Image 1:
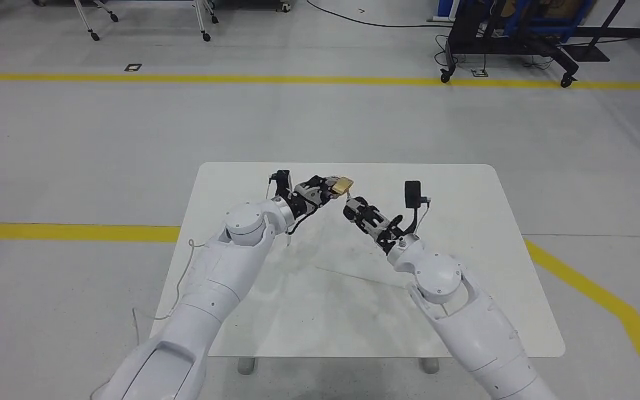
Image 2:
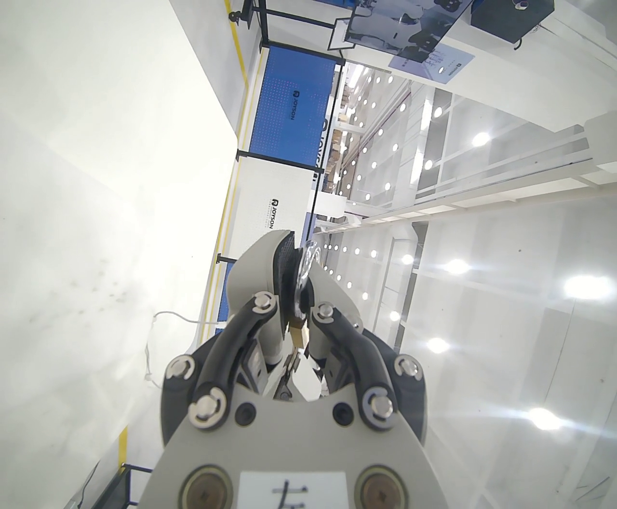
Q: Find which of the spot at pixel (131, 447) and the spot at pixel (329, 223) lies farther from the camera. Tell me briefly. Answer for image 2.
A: That's the spot at pixel (329, 223).
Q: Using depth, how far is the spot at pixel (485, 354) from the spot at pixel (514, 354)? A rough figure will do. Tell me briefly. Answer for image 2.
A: 0.7 m or so.
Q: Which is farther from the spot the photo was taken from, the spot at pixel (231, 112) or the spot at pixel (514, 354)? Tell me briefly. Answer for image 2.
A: That would be the spot at pixel (514, 354).
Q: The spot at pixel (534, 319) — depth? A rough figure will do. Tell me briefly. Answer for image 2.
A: It's 4.7 m away.
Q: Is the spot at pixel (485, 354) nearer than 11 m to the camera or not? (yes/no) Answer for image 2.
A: yes
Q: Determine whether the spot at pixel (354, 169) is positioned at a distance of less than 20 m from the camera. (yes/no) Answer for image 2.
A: yes
